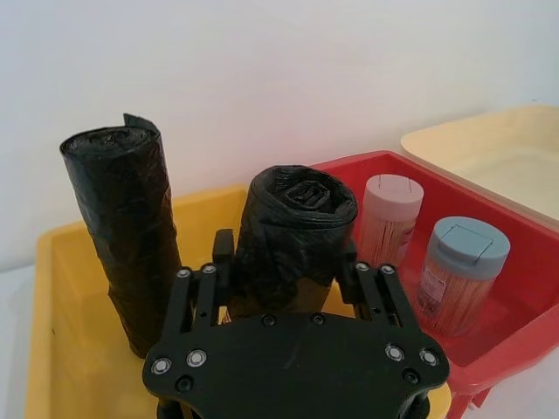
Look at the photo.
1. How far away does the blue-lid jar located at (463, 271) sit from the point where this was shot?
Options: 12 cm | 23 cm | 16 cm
23 cm
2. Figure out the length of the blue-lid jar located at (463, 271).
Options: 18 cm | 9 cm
9 cm
